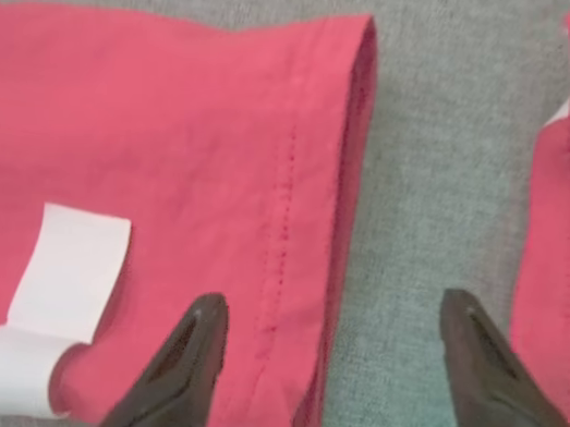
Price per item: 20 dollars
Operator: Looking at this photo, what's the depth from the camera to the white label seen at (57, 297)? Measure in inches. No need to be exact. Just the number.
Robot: 6
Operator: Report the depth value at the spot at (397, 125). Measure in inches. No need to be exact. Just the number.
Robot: 6
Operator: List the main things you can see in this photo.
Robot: Folded fabric, white tags, gripper fingers, a plain surface
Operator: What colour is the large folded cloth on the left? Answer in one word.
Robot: Red
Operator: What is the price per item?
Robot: 20 dollars
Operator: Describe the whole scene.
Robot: A folded piece of cloth with a stitched seam lies on a grey-green surface, with white tag-like pieces at the lower left. Another piece of similar cloth is partly visible at the right edge. Two dark, blurry gripper fingers reach in from the bottom.
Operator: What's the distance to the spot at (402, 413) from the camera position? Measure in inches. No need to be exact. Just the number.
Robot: 5
